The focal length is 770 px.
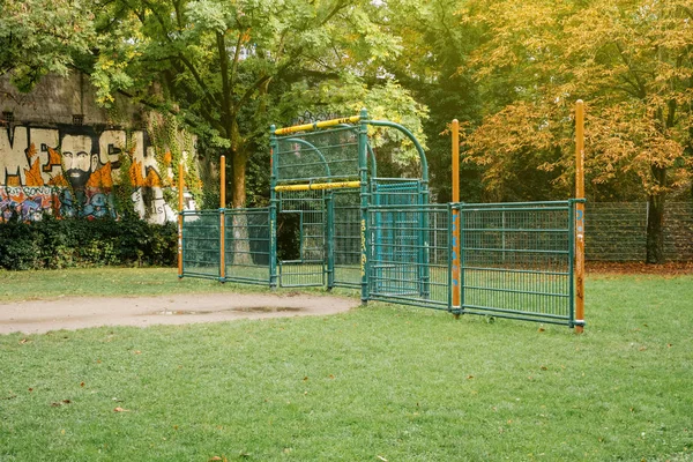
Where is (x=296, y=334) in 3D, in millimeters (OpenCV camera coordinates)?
(-600, 1235, 9227)

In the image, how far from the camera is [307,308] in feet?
40.0

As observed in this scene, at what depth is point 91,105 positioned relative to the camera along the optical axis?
23.5 m

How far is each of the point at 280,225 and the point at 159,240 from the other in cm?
370

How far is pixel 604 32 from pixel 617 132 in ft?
9.34

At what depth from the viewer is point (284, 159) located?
15.2 meters

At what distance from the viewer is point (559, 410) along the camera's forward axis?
574 cm

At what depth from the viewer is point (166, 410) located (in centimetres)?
580

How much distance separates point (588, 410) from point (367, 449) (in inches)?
74.2

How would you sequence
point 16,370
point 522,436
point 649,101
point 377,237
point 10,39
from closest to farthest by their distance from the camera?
point 522,436 < point 16,370 < point 377,237 < point 10,39 < point 649,101

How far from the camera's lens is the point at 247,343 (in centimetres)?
862

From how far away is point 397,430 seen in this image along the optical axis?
5297 millimetres

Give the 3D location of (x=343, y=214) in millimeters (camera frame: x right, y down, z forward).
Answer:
(-55, -319, 14727)

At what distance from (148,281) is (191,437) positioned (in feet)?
42.1

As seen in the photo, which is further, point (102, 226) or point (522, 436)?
point (102, 226)

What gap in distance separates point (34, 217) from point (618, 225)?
58.0 feet

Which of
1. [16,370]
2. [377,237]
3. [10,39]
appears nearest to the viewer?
[16,370]

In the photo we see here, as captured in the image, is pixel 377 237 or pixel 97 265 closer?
pixel 377 237

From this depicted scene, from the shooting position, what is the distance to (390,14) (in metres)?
24.1

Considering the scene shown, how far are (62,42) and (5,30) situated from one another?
1.30 meters

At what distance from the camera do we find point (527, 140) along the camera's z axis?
74.7 feet

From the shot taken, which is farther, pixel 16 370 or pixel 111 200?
pixel 111 200

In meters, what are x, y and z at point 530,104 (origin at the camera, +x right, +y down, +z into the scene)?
(5.66, -3.88, 23.72)
